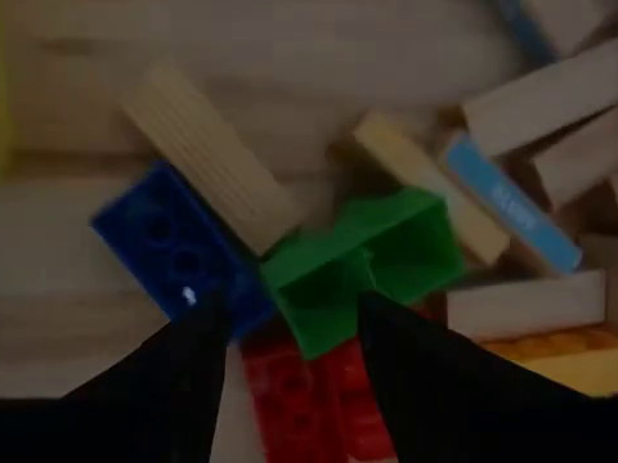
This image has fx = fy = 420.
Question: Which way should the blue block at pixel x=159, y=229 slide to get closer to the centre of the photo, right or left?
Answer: Right.

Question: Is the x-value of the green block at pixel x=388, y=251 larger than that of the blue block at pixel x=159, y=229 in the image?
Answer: Yes.

